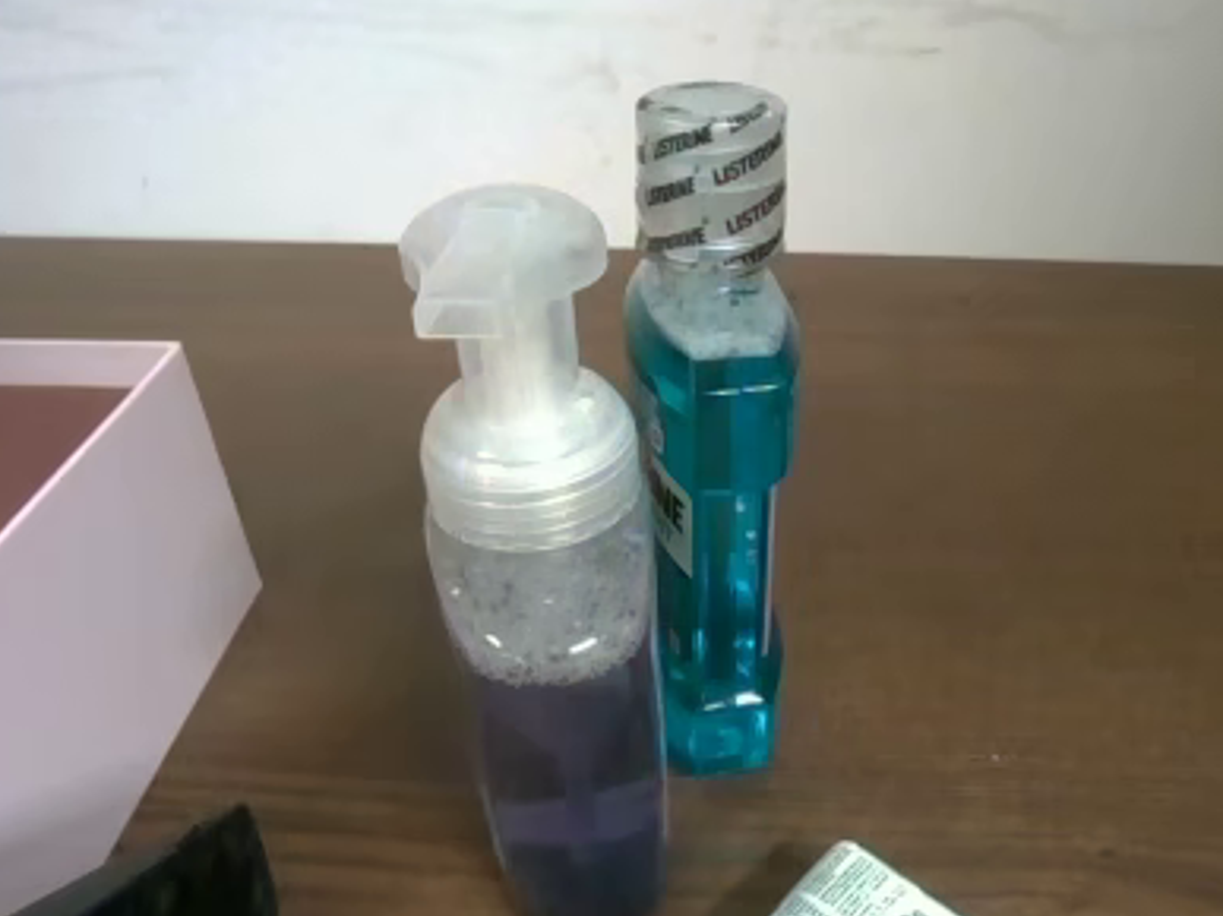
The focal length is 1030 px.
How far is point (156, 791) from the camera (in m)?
0.278
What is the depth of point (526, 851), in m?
0.224
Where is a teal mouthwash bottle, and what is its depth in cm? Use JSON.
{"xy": [709, 304], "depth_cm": 21.5}
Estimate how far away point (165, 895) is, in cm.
7.5
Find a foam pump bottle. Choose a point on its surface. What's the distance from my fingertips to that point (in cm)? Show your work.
Where the fingertips would meet: pixel (756, 863), depth ≈ 9.5 cm
Foam pump bottle: pixel (532, 472), depth ≈ 18.2 cm
Ahead = object depth - fingertip depth = 18.2 - 9.5 = 8.7 cm
Right of the fingertips ≈ -4.0 cm
Down from the fingertips ≈ -3.7 cm
Total distance = sqrt(ahead^2 + right^2 + down^2) = sqrt(8.7^2 + (-4.0)^2 + (-3.7)^2) = 10.3 cm
